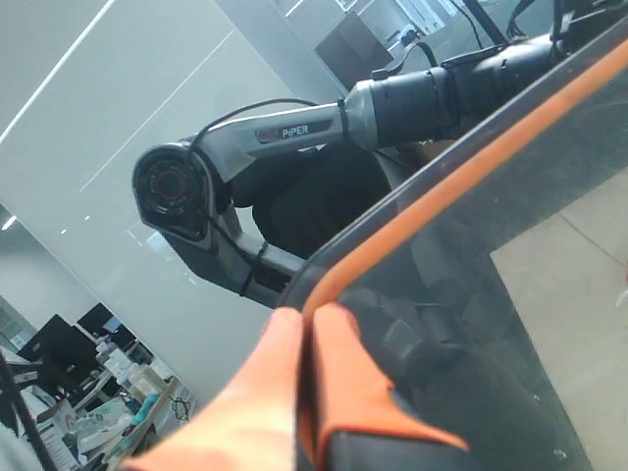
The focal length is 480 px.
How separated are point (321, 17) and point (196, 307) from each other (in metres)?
1.944

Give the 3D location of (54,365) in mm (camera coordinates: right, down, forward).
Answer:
(-1886, 1102, 3571)

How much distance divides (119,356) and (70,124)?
100.5 cm

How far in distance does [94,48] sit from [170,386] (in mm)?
1425

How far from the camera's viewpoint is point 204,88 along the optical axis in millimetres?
1673

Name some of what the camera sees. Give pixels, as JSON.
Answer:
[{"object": "robot arm marked PiPER", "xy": [295, 130]}]

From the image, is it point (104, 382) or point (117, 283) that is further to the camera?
point (104, 382)

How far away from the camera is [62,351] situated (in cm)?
357.1

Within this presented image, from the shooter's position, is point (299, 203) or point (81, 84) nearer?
point (299, 203)

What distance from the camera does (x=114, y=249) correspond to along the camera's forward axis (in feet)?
6.210

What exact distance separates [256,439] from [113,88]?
184.1cm

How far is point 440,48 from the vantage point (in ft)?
6.651

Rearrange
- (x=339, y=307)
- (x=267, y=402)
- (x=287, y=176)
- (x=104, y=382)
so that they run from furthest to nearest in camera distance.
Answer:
(x=104, y=382) > (x=287, y=176) > (x=339, y=307) > (x=267, y=402)

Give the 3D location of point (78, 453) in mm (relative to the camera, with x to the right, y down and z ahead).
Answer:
(-959, 978, 1997)

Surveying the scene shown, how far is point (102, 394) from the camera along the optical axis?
11.137ft

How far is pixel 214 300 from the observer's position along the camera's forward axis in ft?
6.257

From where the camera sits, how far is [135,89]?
1699 millimetres

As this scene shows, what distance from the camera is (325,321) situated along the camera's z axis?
0.347ft
